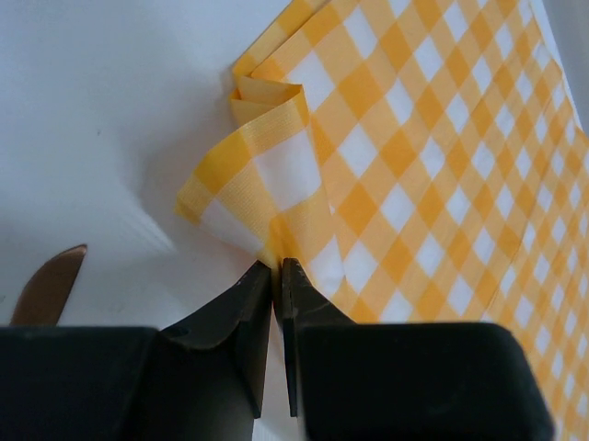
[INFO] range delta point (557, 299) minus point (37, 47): 0.25 m.
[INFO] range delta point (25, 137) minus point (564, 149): -0.26 m.
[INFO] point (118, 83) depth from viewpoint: 0.15 m.
